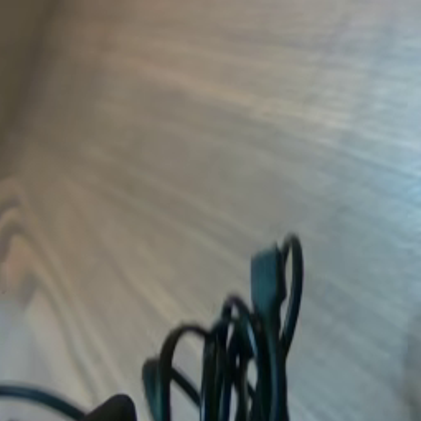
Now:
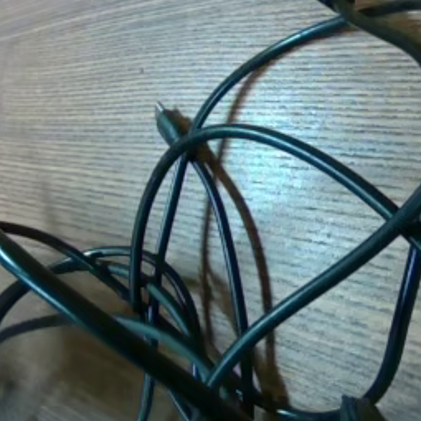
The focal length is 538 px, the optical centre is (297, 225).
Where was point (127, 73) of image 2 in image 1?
out of view
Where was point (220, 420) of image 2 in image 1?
on the gripper
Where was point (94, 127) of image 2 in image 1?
out of view
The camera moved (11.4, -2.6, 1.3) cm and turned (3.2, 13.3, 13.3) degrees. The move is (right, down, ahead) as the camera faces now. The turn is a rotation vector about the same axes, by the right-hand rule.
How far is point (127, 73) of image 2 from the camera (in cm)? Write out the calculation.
In image 1: out of view, so can't triangulate
Depth ~ 21.8 cm
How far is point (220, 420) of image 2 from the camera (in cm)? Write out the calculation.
In image 1: it moves with the camera, so can't triangulate
Depth ~ 8.1 cm
